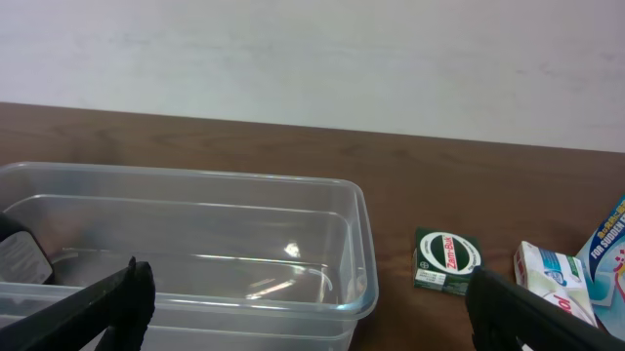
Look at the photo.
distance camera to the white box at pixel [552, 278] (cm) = 27
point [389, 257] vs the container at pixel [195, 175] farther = point [389, 257]
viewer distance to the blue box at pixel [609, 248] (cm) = 28
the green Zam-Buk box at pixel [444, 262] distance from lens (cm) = 29
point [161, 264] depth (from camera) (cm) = 31
